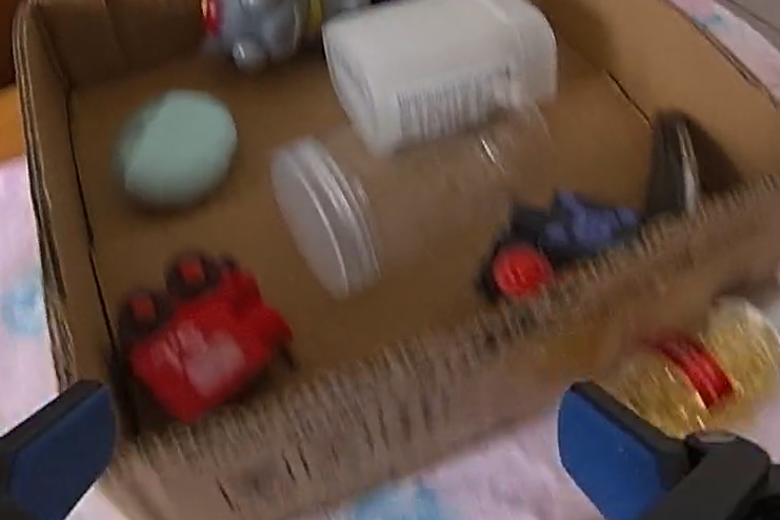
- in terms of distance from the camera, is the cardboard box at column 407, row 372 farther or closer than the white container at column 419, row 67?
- closer
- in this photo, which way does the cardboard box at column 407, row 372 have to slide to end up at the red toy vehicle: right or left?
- left
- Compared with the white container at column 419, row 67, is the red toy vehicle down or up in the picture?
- down
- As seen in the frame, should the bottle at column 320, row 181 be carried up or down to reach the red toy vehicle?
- down
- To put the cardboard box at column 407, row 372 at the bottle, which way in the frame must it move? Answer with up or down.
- up
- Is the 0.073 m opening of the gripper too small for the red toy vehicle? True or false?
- false
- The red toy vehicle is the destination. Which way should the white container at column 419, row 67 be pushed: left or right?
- left
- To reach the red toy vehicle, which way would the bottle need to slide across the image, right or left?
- left
